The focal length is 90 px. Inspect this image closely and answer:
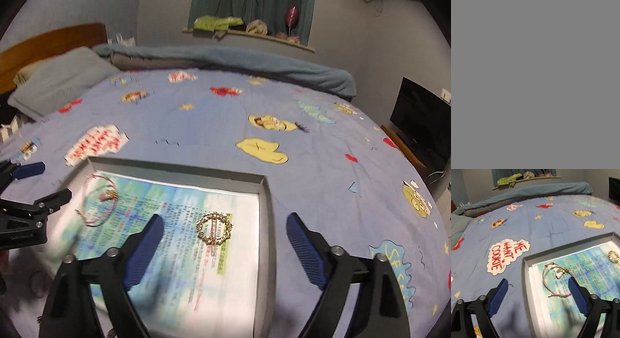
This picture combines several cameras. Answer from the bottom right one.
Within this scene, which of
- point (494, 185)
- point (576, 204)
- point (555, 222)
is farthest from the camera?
point (494, 185)

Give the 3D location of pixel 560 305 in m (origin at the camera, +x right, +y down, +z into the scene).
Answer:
(0.046, 0.096, 0.138)

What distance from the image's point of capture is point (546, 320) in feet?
0.40

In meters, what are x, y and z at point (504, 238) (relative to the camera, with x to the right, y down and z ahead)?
(-0.124, -0.059, 0.337)

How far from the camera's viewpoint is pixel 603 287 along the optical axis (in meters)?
0.14

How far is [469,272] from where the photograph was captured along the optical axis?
0.771ft

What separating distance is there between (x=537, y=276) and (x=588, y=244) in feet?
0.52

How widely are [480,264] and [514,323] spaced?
0.22 m

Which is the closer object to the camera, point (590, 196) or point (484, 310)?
point (484, 310)

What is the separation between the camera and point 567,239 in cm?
26.3

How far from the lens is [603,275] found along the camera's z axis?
0.15 meters

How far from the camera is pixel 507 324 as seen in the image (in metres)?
0.12

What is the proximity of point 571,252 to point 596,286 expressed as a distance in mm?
105

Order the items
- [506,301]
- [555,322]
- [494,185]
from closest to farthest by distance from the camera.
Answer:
[555,322] → [506,301] → [494,185]

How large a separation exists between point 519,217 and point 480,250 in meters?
0.29

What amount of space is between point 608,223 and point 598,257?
0.26 m

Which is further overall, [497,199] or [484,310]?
[497,199]

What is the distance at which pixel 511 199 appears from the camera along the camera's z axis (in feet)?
2.65

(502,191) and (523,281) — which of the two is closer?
(523,281)

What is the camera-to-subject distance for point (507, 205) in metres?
0.82

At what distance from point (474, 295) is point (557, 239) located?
29.6 cm

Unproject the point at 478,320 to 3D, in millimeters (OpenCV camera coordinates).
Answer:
(-44, 50, 42)

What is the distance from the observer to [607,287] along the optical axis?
132mm
